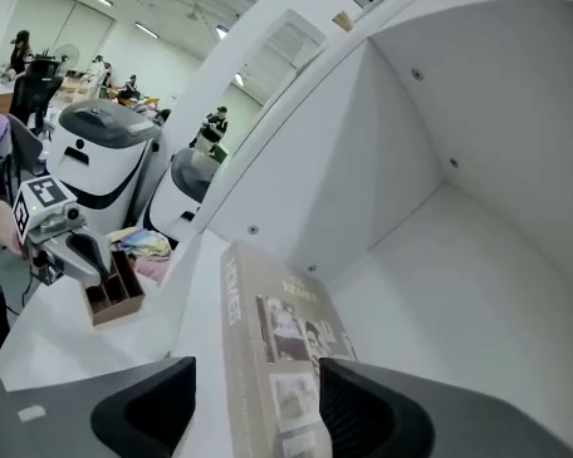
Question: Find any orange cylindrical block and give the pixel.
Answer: orange cylindrical block not found

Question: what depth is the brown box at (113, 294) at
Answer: 40.3 centimetres

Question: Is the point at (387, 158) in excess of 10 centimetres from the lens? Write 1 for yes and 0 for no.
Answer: 1

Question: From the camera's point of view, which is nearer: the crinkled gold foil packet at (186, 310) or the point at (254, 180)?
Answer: can't see any crinkled gold foil packet

